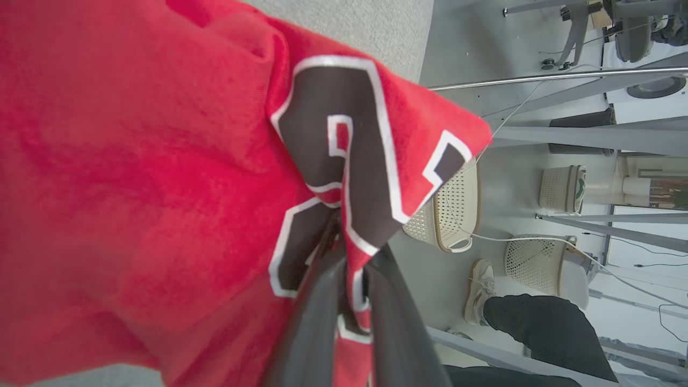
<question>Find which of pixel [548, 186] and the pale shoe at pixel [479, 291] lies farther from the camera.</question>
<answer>pixel [548, 186]</answer>
